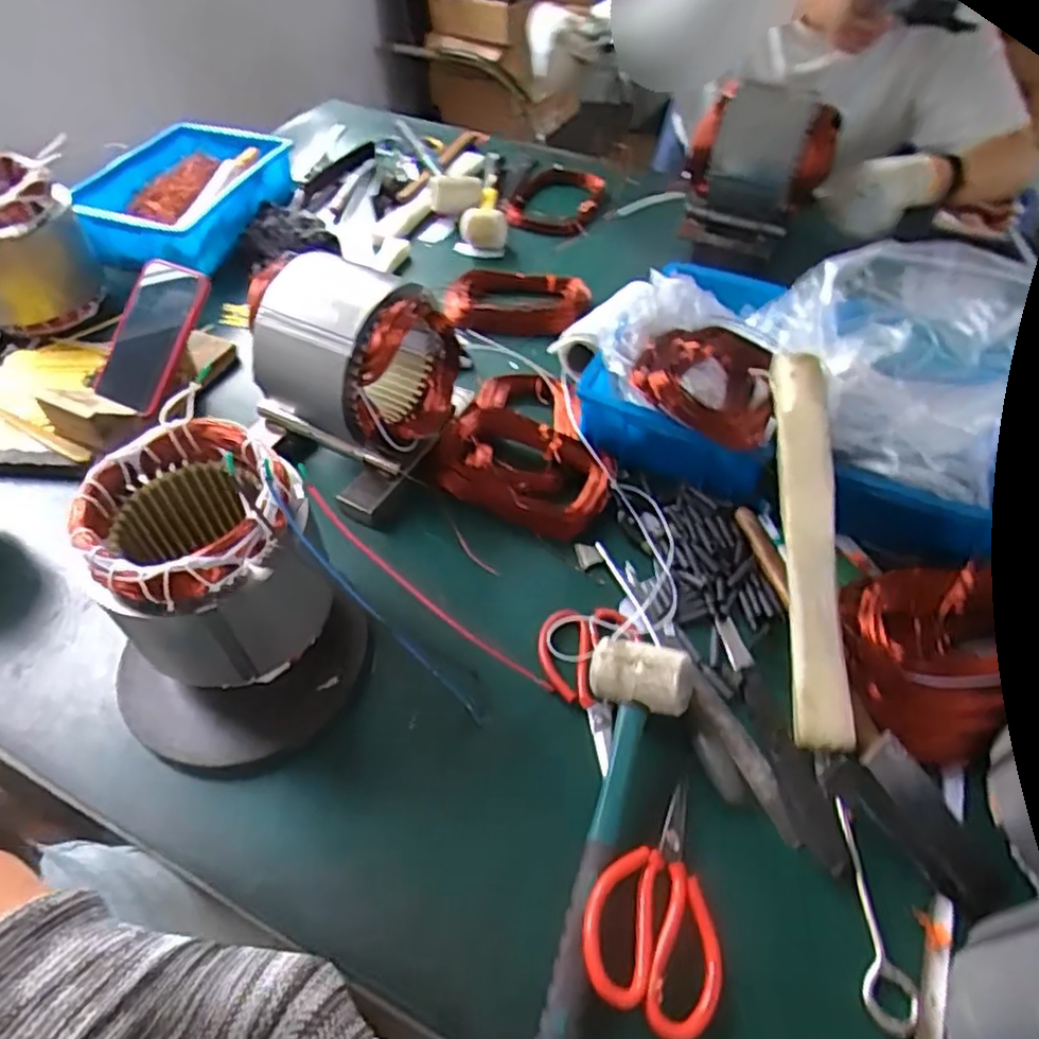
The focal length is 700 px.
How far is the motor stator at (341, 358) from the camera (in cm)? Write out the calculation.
Endpoints: (350, 261), (350, 446)
Physical span ≈ 17.6 cm
Apparent span = 446 − 261 = 185 px
Depth = focal length × physical span ÷ apparent span = 700 × 17.6 ÷ 185 = 66.6 cm
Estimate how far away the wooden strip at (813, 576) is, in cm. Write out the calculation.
Endpoints: (801, 354), (826, 751)
Physical span ≈ 33.2 cm
Apparent span = √((826 − 801)² + (751 − 354)²) = 398 px
Depth = focal length × physical span ÷ apparent span = 700 × 33.2 ÷ 398 = 58.4 cm
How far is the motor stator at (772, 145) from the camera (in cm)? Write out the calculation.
Endpoints: (693, 131), (828, 176)
Physical span ≈ 20.8 cm
Apparent span = √((828 − 693)² + (176 − 131)²) = 142 px
Depth = focal length × physical span ÷ apparent span = 700 × 20.8 ÷ 142 = 102.5 cm
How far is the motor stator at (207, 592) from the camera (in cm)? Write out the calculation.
Endpoints: (143, 434), (269, 680)
Physical span ≈ 20.8 cm
Apparent span = √((269 − 143)² + (680 − 434)²) = 276 px
Depth = focal length × physical span ÷ apparent span = 700 × 20.8 ÷ 276 = 52.8 cm
